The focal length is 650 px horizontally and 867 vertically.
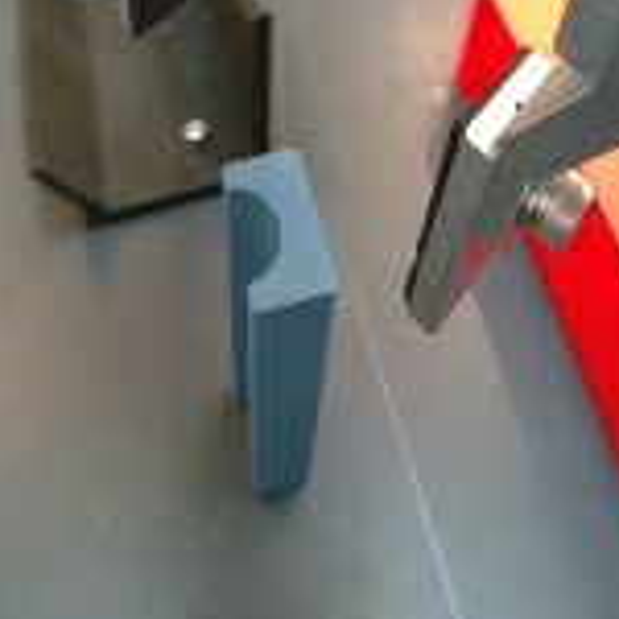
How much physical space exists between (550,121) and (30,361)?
22.8cm

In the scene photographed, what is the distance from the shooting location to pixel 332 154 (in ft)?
1.050

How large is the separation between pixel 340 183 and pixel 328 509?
121 mm

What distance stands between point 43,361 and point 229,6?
0.148 meters

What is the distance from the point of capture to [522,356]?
28.2cm

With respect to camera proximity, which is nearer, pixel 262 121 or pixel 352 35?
pixel 262 121

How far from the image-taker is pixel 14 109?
31.8 centimetres

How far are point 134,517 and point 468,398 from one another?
0.450ft

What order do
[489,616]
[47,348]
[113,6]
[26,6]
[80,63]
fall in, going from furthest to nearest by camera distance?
[113,6]
[80,63]
[26,6]
[47,348]
[489,616]

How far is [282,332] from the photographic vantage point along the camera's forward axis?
0.570 feet

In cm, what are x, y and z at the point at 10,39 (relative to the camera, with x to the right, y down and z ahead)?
(-16.7, -11.3, 33.8)

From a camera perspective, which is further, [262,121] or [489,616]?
[262,121]

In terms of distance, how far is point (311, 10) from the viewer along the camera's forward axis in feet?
1.193

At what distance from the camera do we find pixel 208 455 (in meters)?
0.253

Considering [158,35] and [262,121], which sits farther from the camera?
[158,35]

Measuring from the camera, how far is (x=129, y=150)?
0.303m

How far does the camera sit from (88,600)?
0.227 m

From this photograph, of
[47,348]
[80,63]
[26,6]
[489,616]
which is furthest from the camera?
[80,63]

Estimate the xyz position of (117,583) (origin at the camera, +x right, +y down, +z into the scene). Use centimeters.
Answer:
(-6.9, 7.4, 23.0)

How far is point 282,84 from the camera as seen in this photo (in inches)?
13.33

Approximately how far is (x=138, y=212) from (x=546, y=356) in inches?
7.29

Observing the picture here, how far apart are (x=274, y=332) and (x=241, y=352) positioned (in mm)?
69

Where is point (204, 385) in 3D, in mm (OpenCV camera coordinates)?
(-43, 23, 264)
